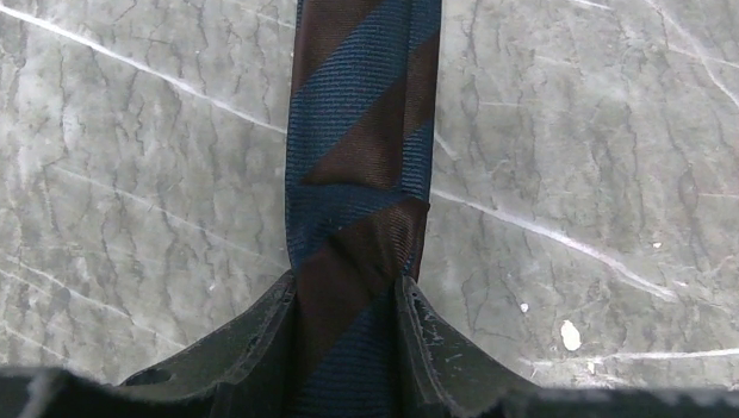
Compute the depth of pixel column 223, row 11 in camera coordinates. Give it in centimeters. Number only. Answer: 17.7
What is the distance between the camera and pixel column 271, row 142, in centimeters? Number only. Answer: 16.6
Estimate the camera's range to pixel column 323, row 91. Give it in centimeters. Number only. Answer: 15.8
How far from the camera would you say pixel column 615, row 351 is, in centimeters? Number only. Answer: 14.7
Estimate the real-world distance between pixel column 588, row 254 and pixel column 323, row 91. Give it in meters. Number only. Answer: 0.094
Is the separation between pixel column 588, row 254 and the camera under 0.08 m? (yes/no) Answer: no
